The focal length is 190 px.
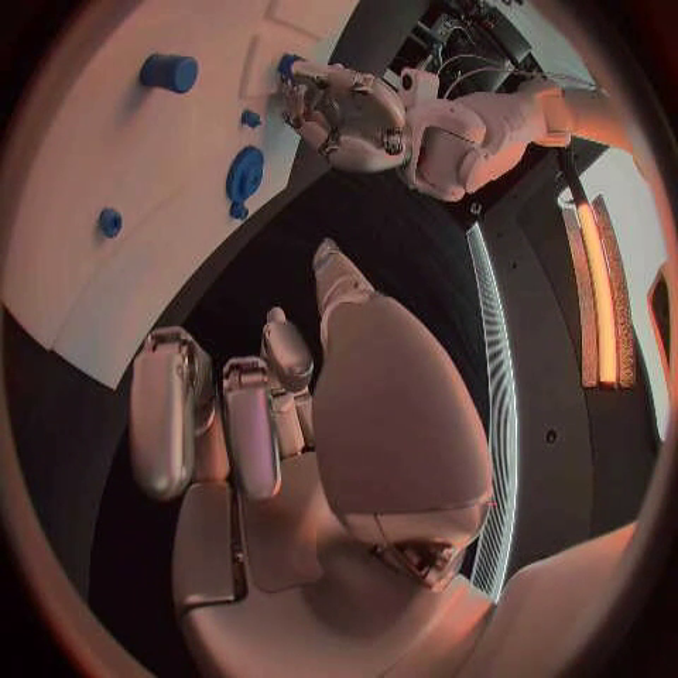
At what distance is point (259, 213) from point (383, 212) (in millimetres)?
1075

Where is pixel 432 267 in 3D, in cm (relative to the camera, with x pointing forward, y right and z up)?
(121.0, 70.2, 39.7)

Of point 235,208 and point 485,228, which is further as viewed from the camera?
point 485,228

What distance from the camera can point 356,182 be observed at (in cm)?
113.2

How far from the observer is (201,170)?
12.8cm

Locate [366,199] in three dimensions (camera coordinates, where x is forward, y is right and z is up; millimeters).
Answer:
(1113, 213, 722)

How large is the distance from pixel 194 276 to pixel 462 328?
145.8 cm

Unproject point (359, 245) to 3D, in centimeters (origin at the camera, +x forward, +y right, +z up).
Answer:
(95.5, 13.4, 39.1)

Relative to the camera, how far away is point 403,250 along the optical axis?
1109 mm

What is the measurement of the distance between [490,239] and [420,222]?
0.986 metres

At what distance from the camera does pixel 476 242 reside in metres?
1.678

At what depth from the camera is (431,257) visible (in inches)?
48.93

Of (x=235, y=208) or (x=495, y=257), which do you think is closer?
(x=235, y=208)

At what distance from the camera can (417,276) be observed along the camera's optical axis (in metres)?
1.093

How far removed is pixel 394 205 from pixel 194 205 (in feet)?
4.673

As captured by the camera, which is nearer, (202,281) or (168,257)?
(168,257)

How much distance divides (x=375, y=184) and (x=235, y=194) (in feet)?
4.485

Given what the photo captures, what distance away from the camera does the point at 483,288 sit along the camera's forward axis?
1418mm

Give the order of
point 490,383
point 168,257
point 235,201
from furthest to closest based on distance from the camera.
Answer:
1. point 490,383
2. point 235,201
3. point 168,257

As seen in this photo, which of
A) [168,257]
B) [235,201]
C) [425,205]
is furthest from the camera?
[425,205]

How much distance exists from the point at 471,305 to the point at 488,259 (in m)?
0.600

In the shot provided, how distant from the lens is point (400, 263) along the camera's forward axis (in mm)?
1056

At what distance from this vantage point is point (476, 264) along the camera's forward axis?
1.584 metres
